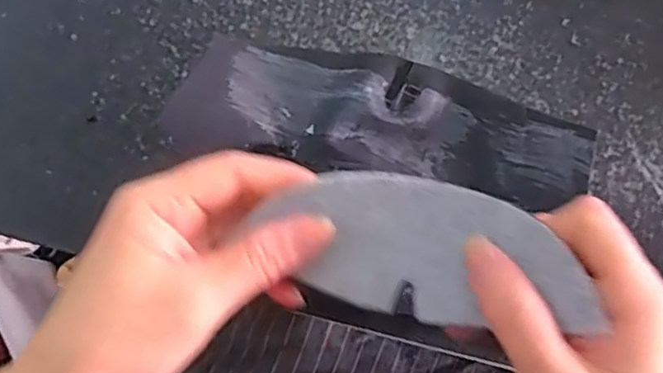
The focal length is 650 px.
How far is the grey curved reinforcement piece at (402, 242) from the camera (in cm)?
24.5
